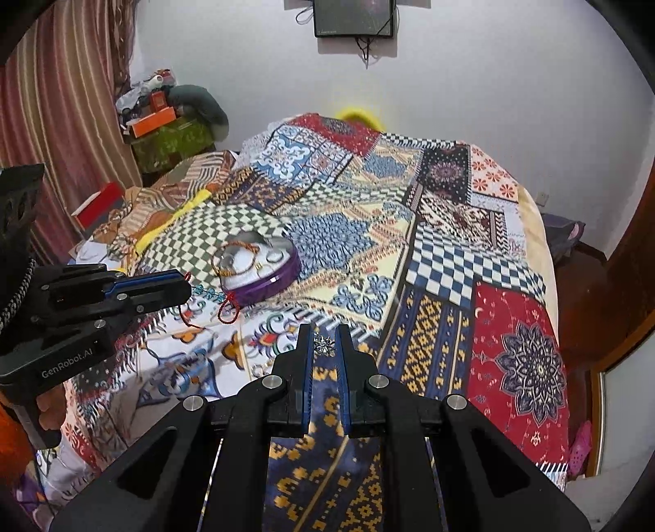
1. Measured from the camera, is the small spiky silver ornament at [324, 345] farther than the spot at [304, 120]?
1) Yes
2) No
2
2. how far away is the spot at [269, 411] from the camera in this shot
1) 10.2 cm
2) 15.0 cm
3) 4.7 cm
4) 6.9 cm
4
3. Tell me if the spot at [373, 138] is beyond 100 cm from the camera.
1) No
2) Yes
1
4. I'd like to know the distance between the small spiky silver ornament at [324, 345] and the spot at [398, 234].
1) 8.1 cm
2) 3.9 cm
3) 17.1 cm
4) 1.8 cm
3
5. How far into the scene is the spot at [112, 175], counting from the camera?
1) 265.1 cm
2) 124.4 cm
2
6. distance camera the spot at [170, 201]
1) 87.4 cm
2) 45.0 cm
1
